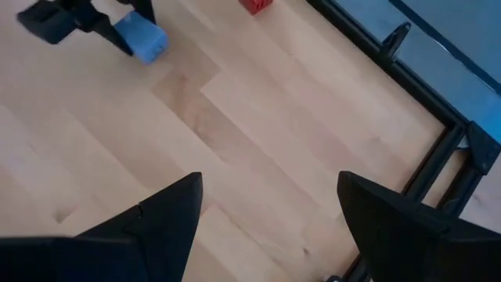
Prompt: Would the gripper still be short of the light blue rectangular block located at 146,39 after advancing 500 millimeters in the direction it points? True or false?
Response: False.

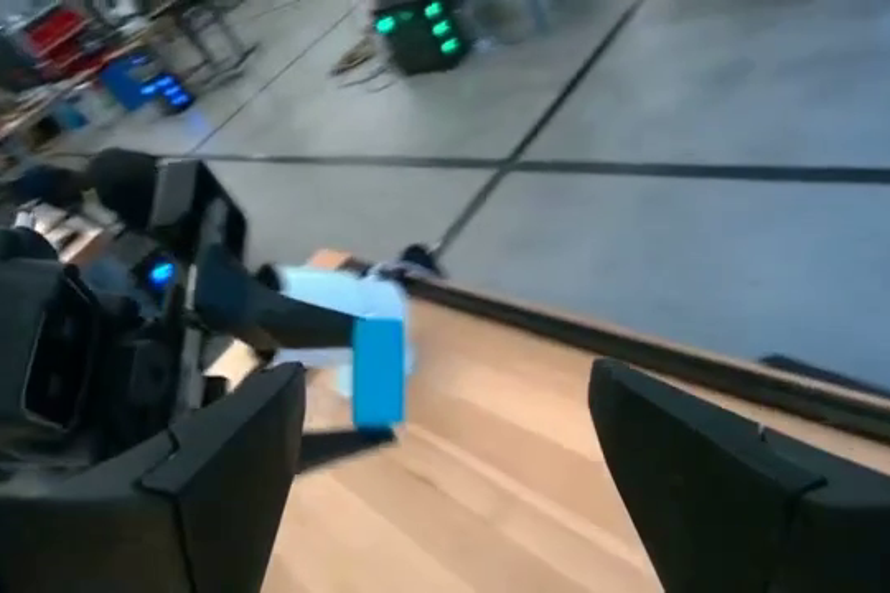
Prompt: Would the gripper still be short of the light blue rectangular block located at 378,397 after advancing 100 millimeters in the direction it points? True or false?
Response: False.

